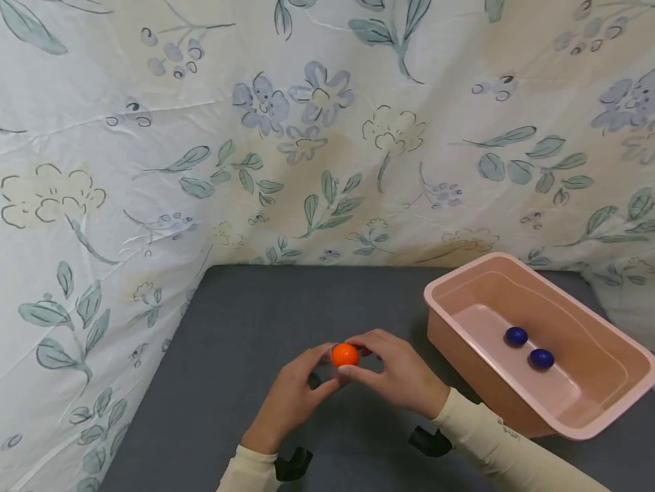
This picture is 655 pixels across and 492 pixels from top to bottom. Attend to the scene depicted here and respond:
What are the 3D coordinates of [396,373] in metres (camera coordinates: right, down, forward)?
(0.089, 0.181, 0.408)

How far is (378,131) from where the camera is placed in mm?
539

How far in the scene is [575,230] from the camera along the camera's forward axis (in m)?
0.686

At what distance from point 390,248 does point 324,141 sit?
0.350 m

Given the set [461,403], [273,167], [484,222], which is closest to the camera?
[461,403]

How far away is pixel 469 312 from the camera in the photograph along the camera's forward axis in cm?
73.7

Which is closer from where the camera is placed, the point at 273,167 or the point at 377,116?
the point at 377,116

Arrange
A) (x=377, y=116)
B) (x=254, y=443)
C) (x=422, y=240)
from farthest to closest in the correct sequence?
1. (x=422, y=240)
2. (x=377, y=116)
3. (x=254, y=443)

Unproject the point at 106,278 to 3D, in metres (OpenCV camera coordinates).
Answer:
(-0.365, 0.059, 0.549)

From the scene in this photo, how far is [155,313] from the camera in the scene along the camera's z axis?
710 millimetres

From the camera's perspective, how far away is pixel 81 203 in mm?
487

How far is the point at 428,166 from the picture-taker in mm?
598

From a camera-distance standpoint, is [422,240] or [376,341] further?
[422,240]

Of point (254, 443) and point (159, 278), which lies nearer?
point (254, 443)

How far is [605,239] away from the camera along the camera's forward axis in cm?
67.6

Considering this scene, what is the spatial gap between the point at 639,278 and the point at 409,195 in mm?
522

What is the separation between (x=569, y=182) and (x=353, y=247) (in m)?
0.470

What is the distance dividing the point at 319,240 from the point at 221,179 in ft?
0.894

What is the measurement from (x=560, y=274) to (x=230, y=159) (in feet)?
2.843

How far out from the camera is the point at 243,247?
838mm

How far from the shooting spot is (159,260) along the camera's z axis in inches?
25.64

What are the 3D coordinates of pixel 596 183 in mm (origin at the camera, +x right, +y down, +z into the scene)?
(516, -133, 588)

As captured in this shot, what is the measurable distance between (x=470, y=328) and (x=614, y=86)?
55.2cm
